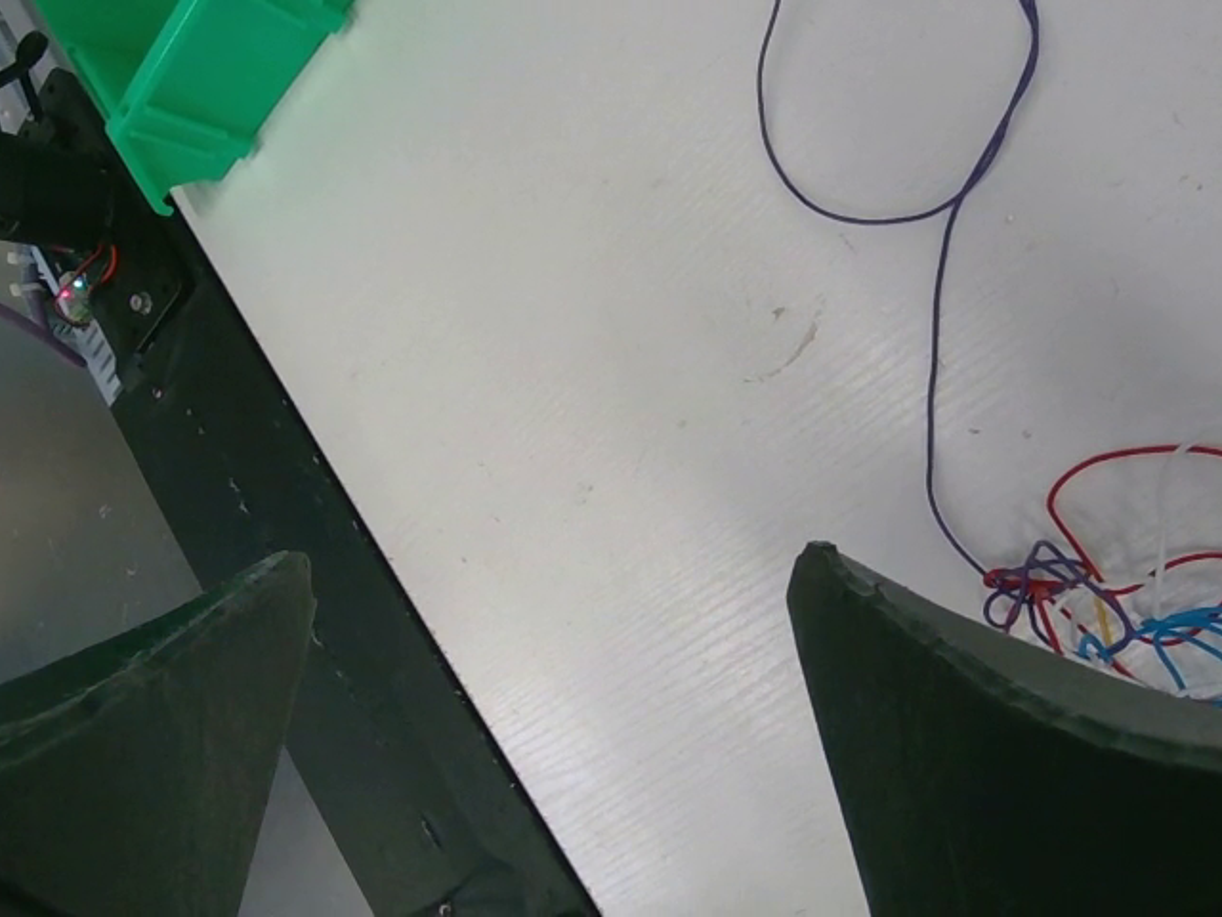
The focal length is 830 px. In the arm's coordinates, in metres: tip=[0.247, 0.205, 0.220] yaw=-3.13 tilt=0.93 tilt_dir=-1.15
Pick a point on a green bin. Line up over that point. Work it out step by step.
Green bin: pixel (188, 65)
Spot straight below the gripper: (798, 487)
Error right in the picture ~ -0.277 m
Error up in the picture ~ 0.200 m
Picture right, in the arm's axes = (cos(yaw), sin(yaw)) = (cos(-3.13), sin(-3.13)) = (-1.000, -0.012)
Picture up, in the arm's axes = (-sin(yaw), cos(yaw)) = (0.012, -1.000)
Move = error right * picture right + error up * picture up = -0.277 * (-1.000, -0.012) + 0.200 * (0.012, -1.000) = (0.279, -0.197) m
Goal = tip + move = (0.247, 0.205) + (0.279, -0.197) = (0.526, 0.008) m
Distance to move = sqrt(0.279**2 + (-0.197)**2) = 0.342 m
Lined up already (within 0.02 m)? 0.342 >= 0.02, so no
